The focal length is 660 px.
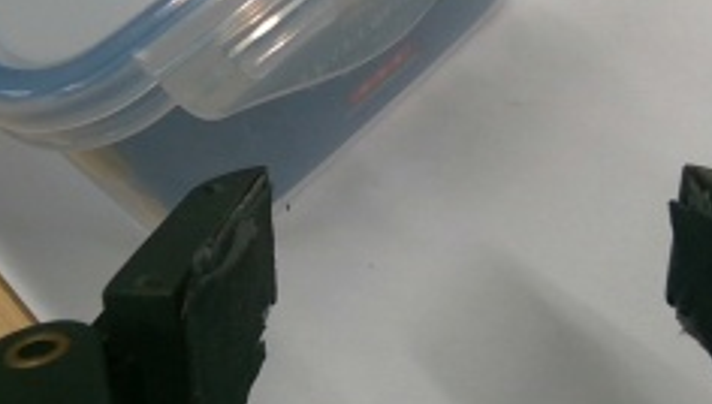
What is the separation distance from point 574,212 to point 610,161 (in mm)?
16

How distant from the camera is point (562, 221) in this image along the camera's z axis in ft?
0.475

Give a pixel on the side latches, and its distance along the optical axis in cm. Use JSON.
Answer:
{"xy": [279, 19], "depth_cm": 10.3}

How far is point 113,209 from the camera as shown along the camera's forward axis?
168 millimetres

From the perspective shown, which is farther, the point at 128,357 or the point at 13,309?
the point at 13,309

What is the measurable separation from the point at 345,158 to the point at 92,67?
3.05 inches

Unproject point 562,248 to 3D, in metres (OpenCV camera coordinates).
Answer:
(0.046, 0.010, 0.142)

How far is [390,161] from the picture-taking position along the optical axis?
0.524 ft

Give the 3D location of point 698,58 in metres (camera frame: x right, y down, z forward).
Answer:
(0.086, -0.036, 0.155)

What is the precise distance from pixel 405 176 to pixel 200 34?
72mm

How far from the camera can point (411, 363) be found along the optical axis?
0.138 metres

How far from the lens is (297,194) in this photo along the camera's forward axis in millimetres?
160

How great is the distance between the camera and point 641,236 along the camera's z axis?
0.140 m

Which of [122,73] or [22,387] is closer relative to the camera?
[22,387]

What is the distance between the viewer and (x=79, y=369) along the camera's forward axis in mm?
64

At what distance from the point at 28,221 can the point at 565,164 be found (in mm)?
132

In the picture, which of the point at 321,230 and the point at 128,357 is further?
the point at 321,230

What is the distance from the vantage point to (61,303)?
159 mm
